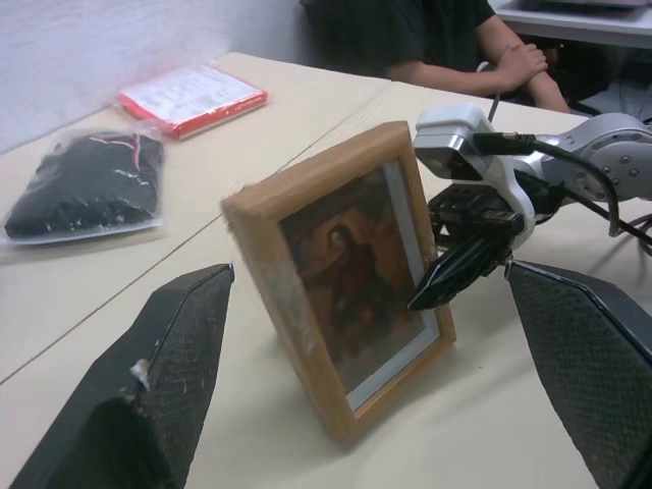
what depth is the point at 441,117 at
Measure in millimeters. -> Maybe 253 mm.
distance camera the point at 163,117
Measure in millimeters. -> Depth: 582 mm.
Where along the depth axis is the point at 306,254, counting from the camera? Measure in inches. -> The camera is 8.3 in from the point at 306,254.
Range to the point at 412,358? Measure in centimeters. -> About 27.3 cm.
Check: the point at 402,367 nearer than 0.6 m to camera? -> yes
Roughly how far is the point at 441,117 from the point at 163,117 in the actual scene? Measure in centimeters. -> Best guess: 46.4 cm.
